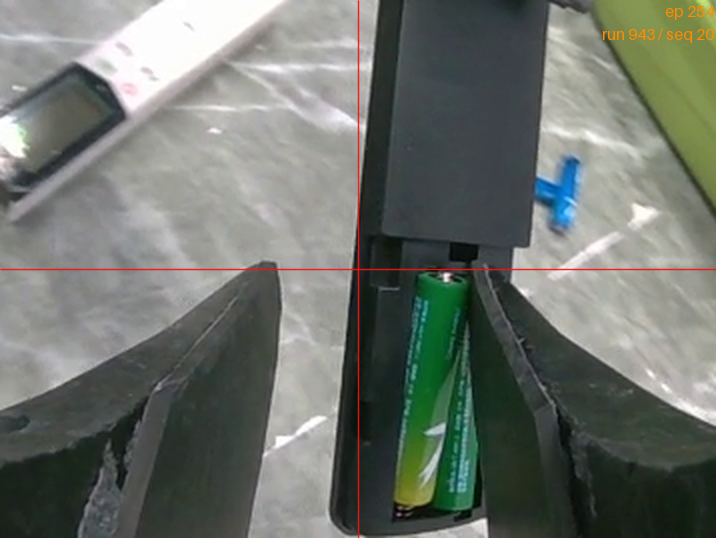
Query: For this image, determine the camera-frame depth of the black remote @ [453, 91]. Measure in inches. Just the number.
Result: 5.6
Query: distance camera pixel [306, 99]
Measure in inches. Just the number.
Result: 14.0
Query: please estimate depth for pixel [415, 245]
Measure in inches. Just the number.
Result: 5.5
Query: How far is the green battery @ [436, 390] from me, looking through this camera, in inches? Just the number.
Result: 5.6
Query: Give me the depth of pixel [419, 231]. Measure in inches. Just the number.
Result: 5.5
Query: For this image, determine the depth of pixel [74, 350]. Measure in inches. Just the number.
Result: 11.2
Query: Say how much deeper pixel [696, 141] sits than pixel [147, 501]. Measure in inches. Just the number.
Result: 14.1
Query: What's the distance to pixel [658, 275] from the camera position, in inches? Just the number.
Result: 16.7
